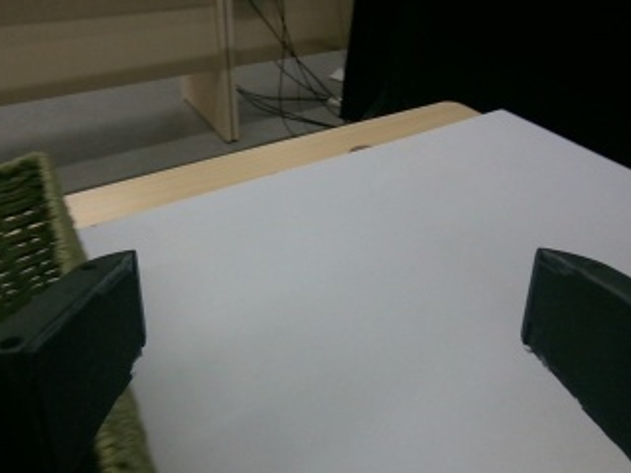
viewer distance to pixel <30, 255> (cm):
31.7
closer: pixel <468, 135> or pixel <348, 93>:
pixel <468, 135>
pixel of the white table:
<355, 296>
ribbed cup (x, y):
Can't see any ribbed cup.
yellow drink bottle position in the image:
Can't see any yellow drink bottle.
